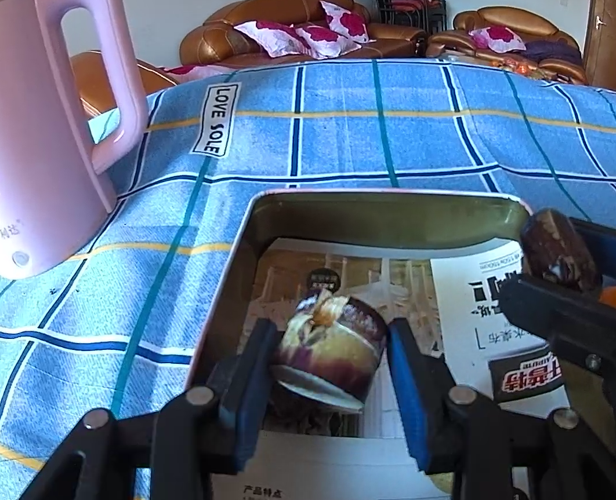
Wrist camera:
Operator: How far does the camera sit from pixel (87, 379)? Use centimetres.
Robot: 15.0
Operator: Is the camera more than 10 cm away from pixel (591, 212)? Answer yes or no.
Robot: yes
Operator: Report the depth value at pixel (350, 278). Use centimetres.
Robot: 19.6
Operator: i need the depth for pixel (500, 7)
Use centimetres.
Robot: 263.7
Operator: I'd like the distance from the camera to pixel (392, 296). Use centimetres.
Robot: 18.5
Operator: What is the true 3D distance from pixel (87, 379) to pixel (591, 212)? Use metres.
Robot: 0.368
